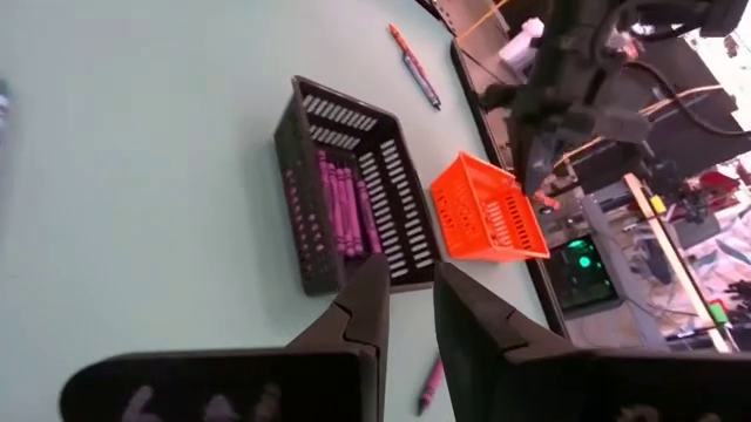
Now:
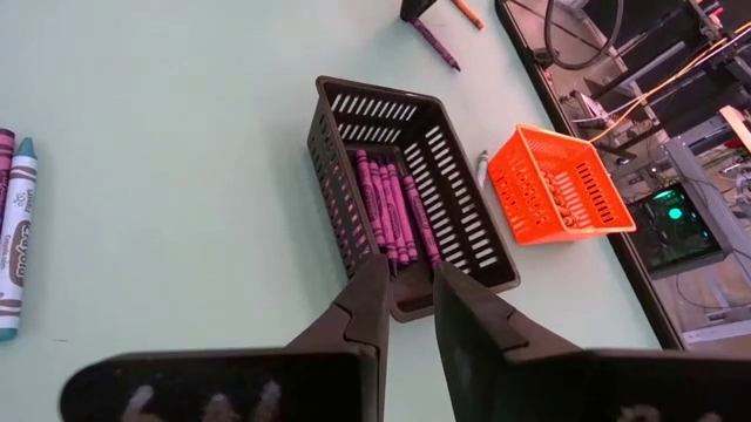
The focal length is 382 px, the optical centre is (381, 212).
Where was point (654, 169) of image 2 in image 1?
[570, 220]
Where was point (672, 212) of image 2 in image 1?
[582, 261]
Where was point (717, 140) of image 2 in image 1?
[621, 201]
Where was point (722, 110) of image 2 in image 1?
[626, 176]
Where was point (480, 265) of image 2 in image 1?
[417, 266]
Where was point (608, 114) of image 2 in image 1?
hidden
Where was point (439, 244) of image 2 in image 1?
[382, 245]
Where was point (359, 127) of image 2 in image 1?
[323, 129]
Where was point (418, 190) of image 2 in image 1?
[368, 195]
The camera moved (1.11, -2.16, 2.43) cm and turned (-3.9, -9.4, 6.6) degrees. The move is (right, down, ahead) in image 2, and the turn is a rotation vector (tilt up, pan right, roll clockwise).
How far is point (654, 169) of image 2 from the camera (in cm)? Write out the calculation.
Match in image 1: (570, 220)
Lens distortion: small
With the camera's turn undone = (570, 220) rotated by (3.9, 9.4, -6.6) degrees = (654, 165)
Shift in y = 165 - 169 = -4 px, too small to triangulate
Depth by eye ~ 275.8 cm
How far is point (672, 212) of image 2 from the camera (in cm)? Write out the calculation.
Match in image 1: (582, 261)
Lens distortion: small
With the camera's turn undone = (582, 261) rotated by (3.9, 9.4, -6.6) degrees = (673, 209)
Shift in y = 209 - 212 = -3 px, too small to triangulate
Depth by eye ~ 237.1 cm
